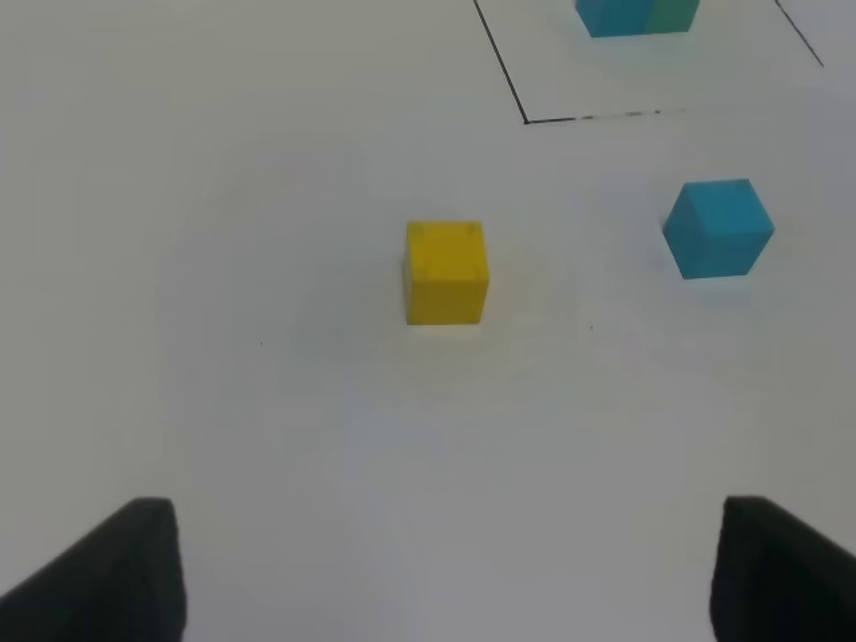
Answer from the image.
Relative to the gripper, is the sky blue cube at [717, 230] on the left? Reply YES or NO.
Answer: NO
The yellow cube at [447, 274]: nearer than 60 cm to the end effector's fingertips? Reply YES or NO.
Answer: YES
